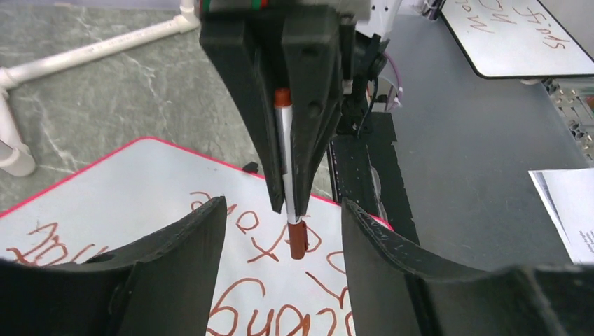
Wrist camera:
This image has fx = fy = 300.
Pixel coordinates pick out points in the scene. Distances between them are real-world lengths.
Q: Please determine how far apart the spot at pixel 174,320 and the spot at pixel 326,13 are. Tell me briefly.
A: Roughly 0.12 m in a straight line.
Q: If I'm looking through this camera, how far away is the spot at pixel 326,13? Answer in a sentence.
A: That's 0.12 m.
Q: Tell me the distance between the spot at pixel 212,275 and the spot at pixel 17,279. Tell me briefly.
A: Approximately 0.09 m.
